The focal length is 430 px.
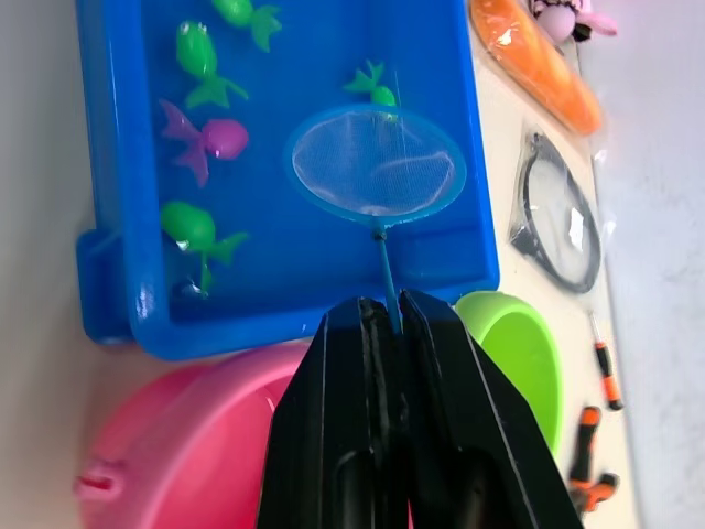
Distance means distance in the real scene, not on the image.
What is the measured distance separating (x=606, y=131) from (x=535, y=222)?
0.887ft

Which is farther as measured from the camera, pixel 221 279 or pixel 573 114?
pixel 573 114

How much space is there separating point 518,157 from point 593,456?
34.5cm

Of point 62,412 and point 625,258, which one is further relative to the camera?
point 625,258

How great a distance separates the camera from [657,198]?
61.1cm

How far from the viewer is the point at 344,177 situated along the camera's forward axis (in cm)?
18.7

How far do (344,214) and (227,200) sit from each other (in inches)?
2.61

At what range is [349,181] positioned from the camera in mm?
186

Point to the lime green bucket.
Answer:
(518, 353)

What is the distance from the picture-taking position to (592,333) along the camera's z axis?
1.730ft

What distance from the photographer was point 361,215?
17.8 cm

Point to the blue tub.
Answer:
(111,265)

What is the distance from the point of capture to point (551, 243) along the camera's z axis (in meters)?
0.474

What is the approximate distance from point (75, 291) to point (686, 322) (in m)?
0.757

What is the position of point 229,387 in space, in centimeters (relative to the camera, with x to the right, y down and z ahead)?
(-4.3, 4.4, 15.2)

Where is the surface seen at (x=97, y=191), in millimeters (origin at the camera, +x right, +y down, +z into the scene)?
(-106, -30, 179)

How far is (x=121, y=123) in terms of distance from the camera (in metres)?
0.136

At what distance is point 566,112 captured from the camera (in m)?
0.520

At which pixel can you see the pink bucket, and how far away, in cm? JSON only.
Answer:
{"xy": [188, 430], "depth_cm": 13.8}

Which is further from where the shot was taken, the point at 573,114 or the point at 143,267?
the point at 573,114
